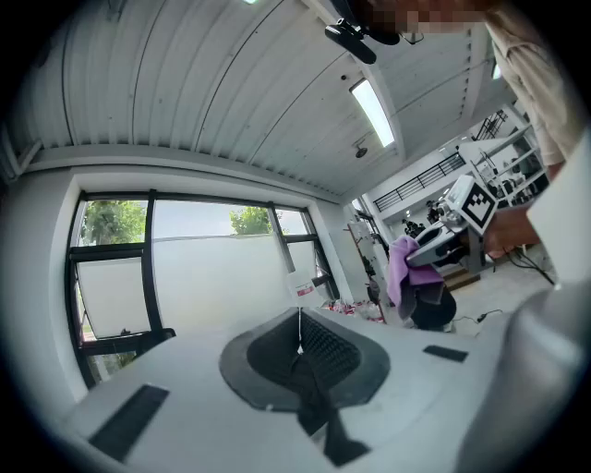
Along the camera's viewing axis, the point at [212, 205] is 1.74 metres out.
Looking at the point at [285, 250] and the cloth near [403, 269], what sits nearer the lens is the cloth near [403, 269].
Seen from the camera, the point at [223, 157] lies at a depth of 1.55 metres.
